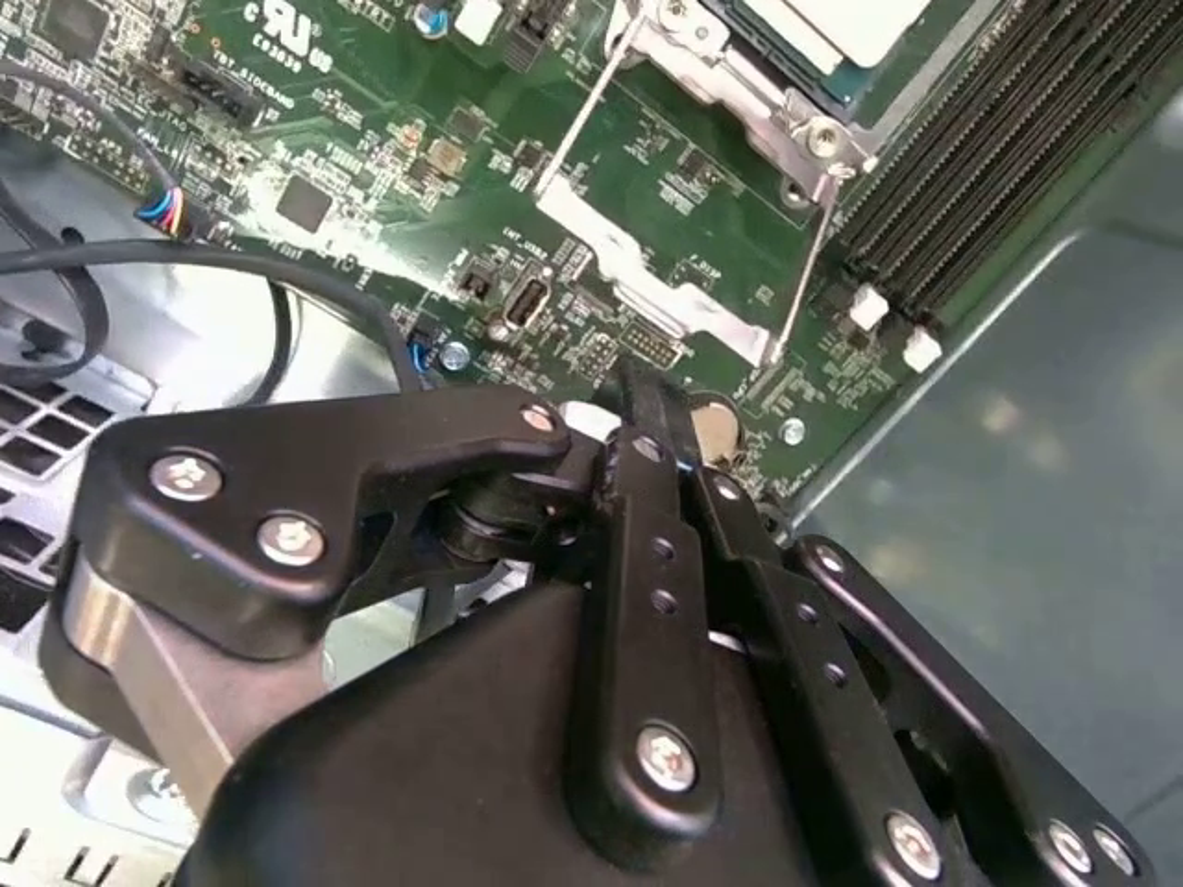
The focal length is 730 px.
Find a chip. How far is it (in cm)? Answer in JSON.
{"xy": [305, 204], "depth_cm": 18.4}
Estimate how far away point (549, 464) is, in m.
0.11
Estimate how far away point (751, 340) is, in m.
0.16
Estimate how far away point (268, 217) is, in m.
0.18
